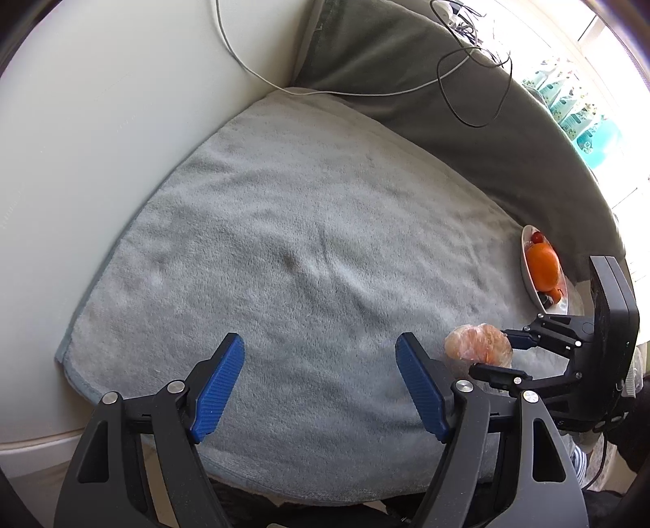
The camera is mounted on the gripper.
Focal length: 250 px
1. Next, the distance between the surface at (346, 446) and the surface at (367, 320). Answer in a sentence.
In the real scene, the surface at (346, 446) and the surface at (367, 320) are separated by 10 cm, point to point.
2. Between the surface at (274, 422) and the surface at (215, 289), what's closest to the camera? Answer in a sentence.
Measured from the camera, the closer of the surface at (274, 422) and the surface at (215, 289) is the surface at (274, 422).
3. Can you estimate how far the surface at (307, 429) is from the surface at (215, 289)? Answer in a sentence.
From the surface at (215, 289) to the surface at (307, 429) it is 12 cm.
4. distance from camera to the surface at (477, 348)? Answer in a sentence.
Relative to the camera, the surface at (477, 348) sits at a depth of 17 cm.
